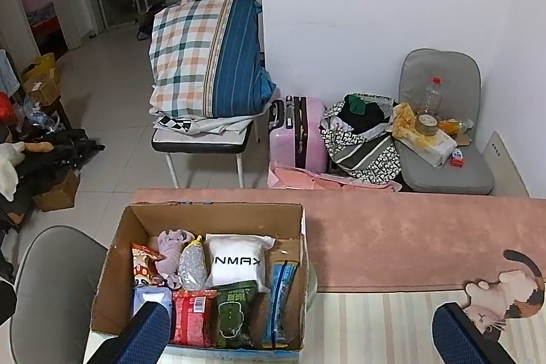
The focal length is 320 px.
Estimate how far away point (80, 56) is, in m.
2.864
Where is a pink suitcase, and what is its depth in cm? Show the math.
Pixel: (295, 139)
Endpoints: (269, 134), (321, 134)
Size in pixels = 321 − 269 = 52 px
True size ≈ 19.2 cm
Distance = focal length × true size / size in pixels = 320 × 19.2 / 52 = 118.2 cm
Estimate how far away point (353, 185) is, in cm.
118.6
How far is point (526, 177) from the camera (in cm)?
89.2
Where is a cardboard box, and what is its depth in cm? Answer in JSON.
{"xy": [59, 197], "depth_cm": 148.7}
